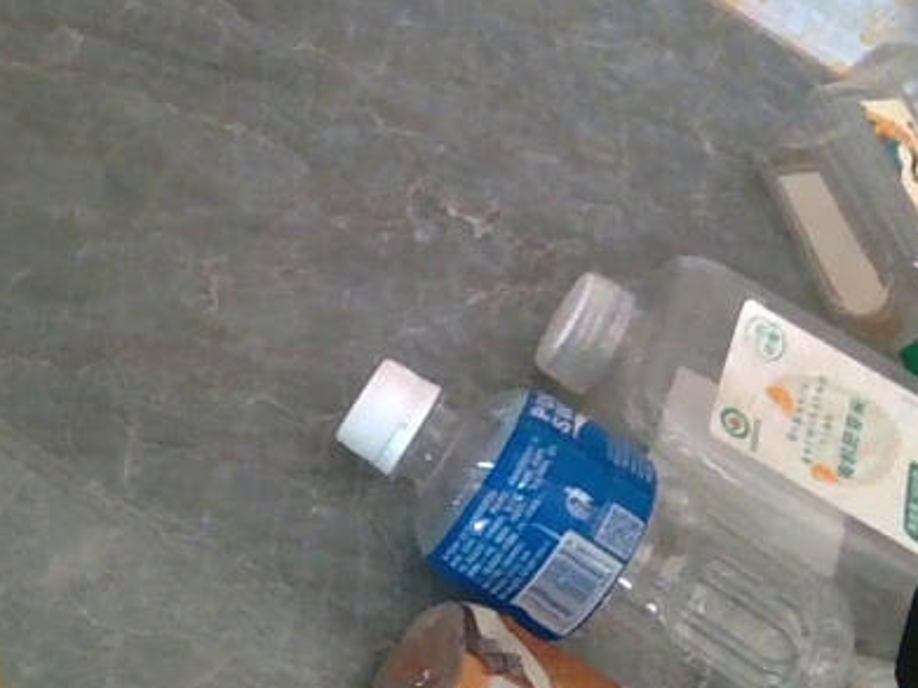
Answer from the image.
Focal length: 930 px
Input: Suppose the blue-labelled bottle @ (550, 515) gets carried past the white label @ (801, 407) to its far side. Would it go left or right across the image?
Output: Right
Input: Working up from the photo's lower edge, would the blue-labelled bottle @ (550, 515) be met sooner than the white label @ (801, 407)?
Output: Yes
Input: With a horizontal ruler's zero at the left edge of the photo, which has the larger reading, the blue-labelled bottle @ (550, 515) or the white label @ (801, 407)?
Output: The white label
